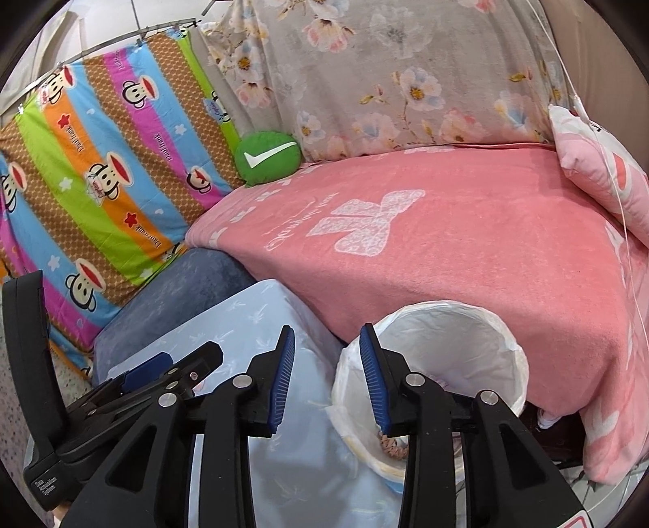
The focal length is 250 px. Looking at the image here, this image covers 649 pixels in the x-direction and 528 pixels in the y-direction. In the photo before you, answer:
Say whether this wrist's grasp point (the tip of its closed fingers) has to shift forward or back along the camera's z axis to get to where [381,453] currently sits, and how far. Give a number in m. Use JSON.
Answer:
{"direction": "forward", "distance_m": 0.093}

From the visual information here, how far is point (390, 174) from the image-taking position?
722mm

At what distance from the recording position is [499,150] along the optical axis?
0.603 metres

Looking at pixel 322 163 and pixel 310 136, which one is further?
pixel 322 163

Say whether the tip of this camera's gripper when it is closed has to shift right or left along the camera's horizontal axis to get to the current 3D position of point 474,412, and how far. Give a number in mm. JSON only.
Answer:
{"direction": "right", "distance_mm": 49}

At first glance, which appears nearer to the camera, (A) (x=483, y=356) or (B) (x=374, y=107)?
(A) (x=483, y=356)

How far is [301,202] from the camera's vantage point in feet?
2.655

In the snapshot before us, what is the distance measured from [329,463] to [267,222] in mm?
677

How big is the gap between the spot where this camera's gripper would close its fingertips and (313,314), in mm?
460

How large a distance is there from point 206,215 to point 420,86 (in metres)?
1.074

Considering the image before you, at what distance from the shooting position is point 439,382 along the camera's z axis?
41.7 cm

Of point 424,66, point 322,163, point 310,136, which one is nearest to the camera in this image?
point 424,66

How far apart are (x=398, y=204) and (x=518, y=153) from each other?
48.1 cm

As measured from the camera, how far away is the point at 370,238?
19.25 inches

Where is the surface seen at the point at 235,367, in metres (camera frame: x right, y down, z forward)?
(-0.161, 0.168, 0.405)

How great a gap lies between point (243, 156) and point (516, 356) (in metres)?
1.358

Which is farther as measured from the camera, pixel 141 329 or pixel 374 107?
pixel 374 107

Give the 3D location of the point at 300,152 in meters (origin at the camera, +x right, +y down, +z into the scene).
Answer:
(-0.135, -0.636, 1.224)

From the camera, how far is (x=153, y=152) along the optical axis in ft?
2.694

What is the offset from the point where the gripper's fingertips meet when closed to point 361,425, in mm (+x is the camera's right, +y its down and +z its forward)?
(42, 151, 139)

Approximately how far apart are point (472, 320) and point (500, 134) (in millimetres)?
709

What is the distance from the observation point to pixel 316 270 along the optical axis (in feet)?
1.669

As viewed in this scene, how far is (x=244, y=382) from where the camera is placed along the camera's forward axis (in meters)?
0.079

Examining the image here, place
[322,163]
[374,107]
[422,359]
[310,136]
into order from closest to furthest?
[422,359] < [374,107] < [310,136] < [322,163]

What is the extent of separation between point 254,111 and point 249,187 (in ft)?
1.407

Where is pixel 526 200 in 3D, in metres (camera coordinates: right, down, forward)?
(0.426, -0.155, 0.391)

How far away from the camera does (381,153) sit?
3.216 feet
